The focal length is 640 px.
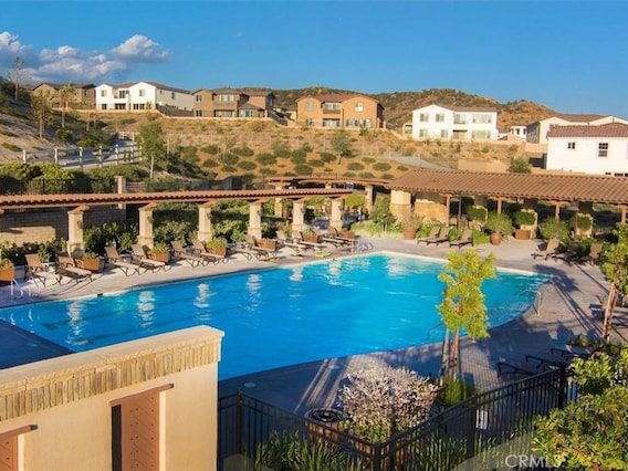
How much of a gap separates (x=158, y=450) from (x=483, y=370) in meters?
7.73

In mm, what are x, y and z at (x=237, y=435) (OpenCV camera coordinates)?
(-904, 2349, 7527)

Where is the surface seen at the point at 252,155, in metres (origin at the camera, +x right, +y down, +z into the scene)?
(-6.10, -7.97, 63.58)

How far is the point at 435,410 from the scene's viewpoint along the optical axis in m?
9.26

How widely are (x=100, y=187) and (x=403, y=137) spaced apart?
48.1m

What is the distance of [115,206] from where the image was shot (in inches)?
1007

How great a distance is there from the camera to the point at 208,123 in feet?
242

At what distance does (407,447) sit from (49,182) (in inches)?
894

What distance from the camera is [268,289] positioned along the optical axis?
20287 mm

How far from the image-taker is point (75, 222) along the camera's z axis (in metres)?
20.5

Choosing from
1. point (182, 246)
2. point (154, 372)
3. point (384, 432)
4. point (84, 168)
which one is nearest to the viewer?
point (154, 372)

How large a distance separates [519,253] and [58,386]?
2474cm

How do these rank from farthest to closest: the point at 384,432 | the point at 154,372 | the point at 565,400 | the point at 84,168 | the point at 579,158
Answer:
the point at 579,158 → the point at 84,168 → the point at 565,400 → the point at 384,432 → the point at 154,372

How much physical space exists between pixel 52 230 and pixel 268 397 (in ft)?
50.3

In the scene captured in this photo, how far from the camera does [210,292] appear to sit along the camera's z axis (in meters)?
19.3

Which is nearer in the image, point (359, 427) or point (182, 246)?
point (359, 427)

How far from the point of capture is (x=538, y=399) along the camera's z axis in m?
9.13

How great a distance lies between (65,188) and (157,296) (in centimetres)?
1040

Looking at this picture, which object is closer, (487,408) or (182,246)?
(487,408)

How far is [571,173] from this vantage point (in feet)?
137

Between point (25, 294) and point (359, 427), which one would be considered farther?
point (25, 294)

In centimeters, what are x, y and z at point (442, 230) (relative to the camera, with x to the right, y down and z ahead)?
(625, -24, 3101)

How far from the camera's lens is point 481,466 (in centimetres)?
722
